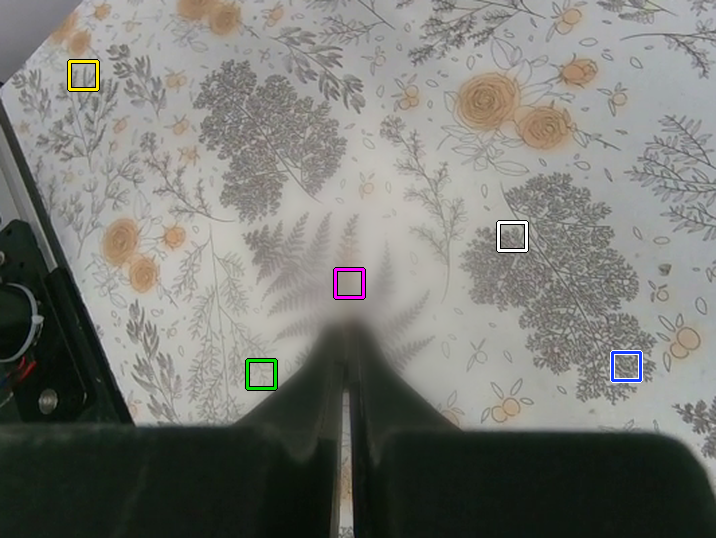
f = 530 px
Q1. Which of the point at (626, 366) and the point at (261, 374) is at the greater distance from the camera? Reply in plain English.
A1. Of the two, the point at (626, 366) and the point at (261, 374), the farther is the point at (261, 374).

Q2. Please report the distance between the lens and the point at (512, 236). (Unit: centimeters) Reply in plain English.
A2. The point at (512, 236) appears at a camera distance of 31.0 centimetres.

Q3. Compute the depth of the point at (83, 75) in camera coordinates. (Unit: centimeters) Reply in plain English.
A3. The point at (83, 75) is at a depth of 48.9 centimetres.

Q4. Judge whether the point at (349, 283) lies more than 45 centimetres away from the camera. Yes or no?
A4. no

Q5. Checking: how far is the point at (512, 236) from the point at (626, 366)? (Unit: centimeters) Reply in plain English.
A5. As the crow flies, the point at (512, 236) to the point at (626, 366) is 9.3 centimetres.

